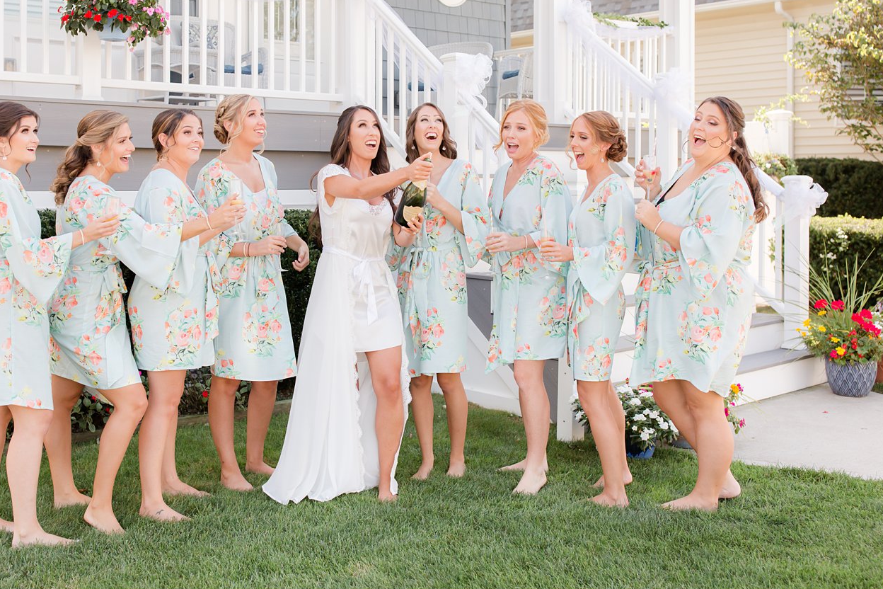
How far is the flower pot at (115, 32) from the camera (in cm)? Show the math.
Opposite edges: (97, 31), (129, 35)
Real size ≈ 20.1 cm
Apparent size = √((129 - 97)² + (35 - 31)²) = 32 px
Focal length ≈ 910 px
Depth = focal length × real size / apparent size = 910 × 20.1 / 32 = 571.6 cm
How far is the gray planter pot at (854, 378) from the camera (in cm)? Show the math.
Opposite edges: (825, 372), (877, 372)
Real size ≈ 35.2 cm
Apparent size = 877 - 825 = 52 px
Depth = focal length × real size / apparent size = 910 × 35.2 / 52 = 616.0 cm
